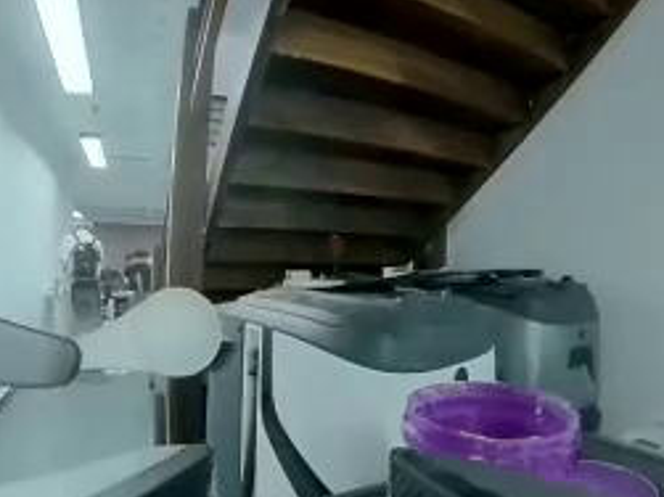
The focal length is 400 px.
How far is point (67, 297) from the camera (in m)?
4.032
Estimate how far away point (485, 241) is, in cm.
183.5
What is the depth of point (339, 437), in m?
0.683
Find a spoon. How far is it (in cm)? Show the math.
Location: (152, 334)
Edges: (150, 294), (150, 374)
Size in the image = 374 - 294 = 80 px
Actual size ~ 4.2 cm
Depth = focal length * actual size / size in the image = 400 * 4.2 / 80 = 21.0 cm
